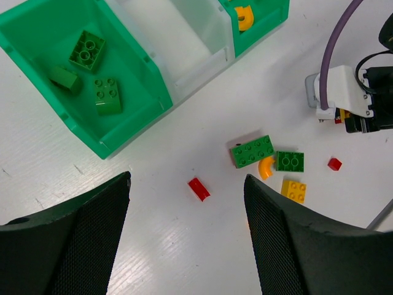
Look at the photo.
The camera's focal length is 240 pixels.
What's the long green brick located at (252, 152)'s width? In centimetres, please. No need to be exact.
3
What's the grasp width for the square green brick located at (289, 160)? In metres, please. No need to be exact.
0.03
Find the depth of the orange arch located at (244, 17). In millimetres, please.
392
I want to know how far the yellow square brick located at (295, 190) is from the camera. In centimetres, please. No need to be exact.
38
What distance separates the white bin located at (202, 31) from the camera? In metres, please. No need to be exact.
0.36
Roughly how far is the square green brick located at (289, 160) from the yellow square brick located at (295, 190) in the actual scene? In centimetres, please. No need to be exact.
5
